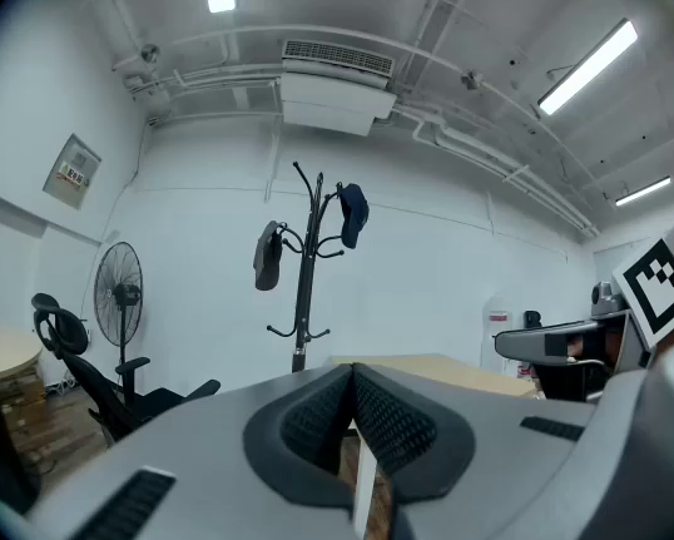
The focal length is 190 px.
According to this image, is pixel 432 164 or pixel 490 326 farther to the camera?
pixel 432 164

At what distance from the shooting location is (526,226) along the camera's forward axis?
85.61 inches

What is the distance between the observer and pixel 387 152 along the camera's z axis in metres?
2.005

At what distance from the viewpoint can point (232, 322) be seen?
1.467m

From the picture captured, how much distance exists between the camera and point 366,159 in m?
1.945

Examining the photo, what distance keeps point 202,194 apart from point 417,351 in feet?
8.582

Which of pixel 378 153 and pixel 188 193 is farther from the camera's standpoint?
pixel 378 153

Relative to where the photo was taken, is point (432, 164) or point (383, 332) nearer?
point (383, 332)

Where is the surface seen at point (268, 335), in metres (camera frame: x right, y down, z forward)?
(-0.570, 0.537, 1.490)

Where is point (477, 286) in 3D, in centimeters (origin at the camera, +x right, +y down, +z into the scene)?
(161.8, 18.6, 185.0)

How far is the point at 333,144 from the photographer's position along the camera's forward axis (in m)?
1.935

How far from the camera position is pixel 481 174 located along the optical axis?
7.186ft

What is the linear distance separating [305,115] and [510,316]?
3.016 metres

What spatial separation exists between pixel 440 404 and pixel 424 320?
186.6 centimetres

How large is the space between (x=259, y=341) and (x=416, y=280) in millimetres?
1529

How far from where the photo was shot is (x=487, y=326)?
1.716m

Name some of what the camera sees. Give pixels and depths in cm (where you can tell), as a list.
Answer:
- folded dark grey umbrella (267, 257)
- black coat stand (307, 267): 76.7 cm
- blue cap (353, 213): 75.0 cm

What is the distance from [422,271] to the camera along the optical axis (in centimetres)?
178.3
